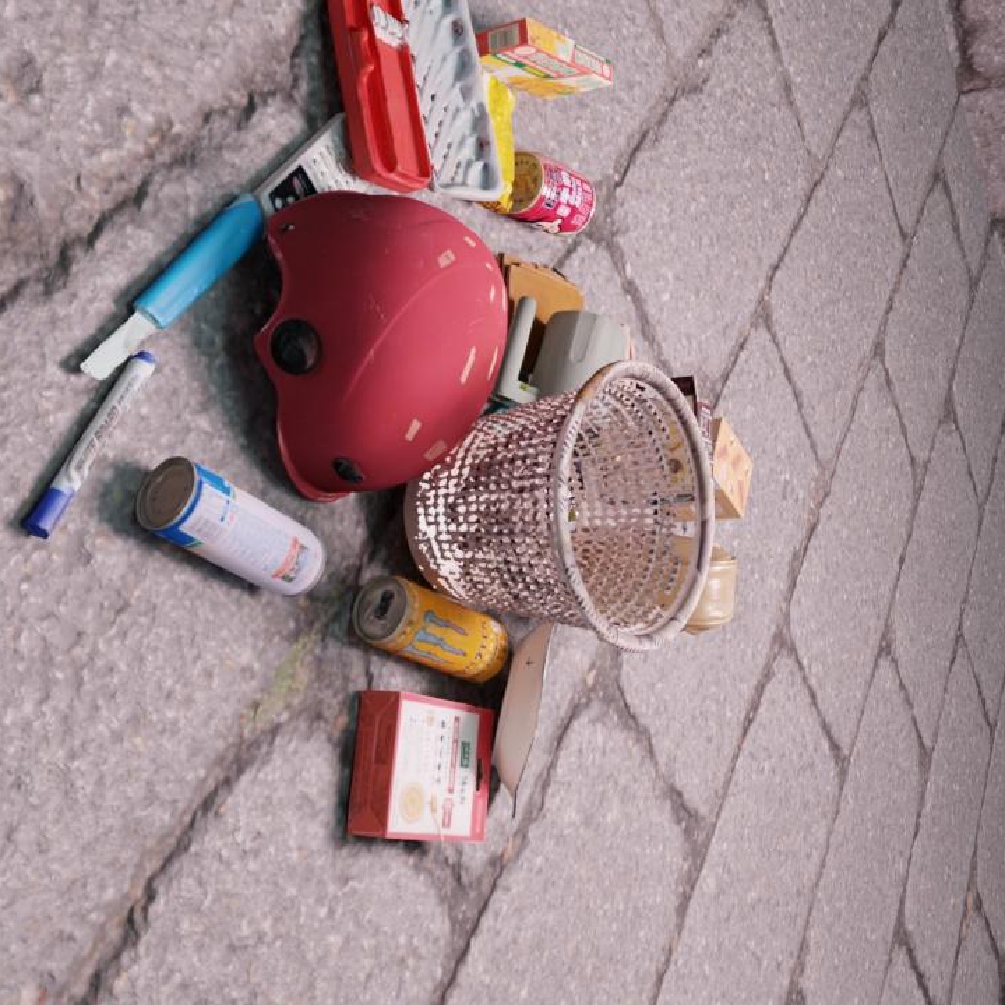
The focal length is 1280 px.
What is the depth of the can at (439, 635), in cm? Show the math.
Edges: (354, 598), (506, 659)
Real size across the line of sight ≈ 13.5 cm
Apparent size = √((506 − 354)² + (659 − 598)²) = 164 px
Distance from the camera = focal length × real size / apparent size = 1280 × 13.5 / 164 = 105.4 cm
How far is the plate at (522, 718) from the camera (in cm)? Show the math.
Edges: (540, 622), (502, 786)
Real size across the line of sight ≈ 14.8 cm
Apparent size = √((540 − 502)² + (786 − 622)²) = 168 px
Distance from the camera = focal length × real size / apparent size = 1280 × 14.8 / 168 = 112.8 cm
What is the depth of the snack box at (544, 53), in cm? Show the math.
Edges: (483, 30), (595, 89)
Real size across the line of sight ≈ 12.2 cm
Apparent size = √((595 − 483)² + (89 − 30)²) = 127 px
Distance from the camera = focal length × real size / apparent size = 1280 × 12.2 / 127 = 123.0 cm
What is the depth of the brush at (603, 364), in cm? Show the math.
Edges: (608, 318), (579, 454)
Real size across the line of sight ≈ 14.3 cm
Apparent size = √((608 − 579)² + (454 − 318)²) = 139 px
Distance from the camera = focal length × real size / apparent size = 1280 × 14.3 / 139 = 131.7 cm
